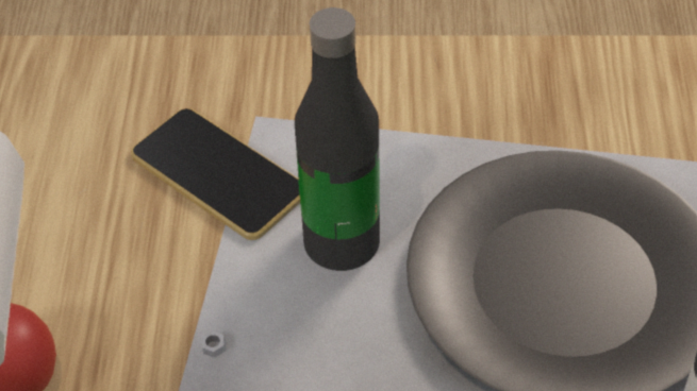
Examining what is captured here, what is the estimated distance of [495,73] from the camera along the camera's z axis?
1.14 metres

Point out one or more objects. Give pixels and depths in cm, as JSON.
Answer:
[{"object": "plate", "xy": [565, 278], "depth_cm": 99.3}, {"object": "nut", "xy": [212, 338], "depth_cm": 96.6}, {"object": "phone", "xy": [218, 173], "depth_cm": 106.3}]

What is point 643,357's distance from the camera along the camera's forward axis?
94.0 centimetres

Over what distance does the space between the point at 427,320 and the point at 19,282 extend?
316 millimetres

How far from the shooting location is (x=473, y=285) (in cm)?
99.1

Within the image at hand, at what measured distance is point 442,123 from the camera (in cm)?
110.4

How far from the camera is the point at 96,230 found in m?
1.04

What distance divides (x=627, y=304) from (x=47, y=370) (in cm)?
42.4

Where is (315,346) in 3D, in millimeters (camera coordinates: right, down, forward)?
(-24, 111, 964)

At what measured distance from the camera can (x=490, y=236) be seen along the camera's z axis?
3.349ft

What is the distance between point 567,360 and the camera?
3.102ft

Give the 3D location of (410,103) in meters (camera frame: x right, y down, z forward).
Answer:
(0.053, -0.079, 1.119)

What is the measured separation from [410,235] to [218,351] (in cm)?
18.0

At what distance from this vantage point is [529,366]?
0.94 metres

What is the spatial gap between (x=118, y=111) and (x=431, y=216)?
11.60 inches
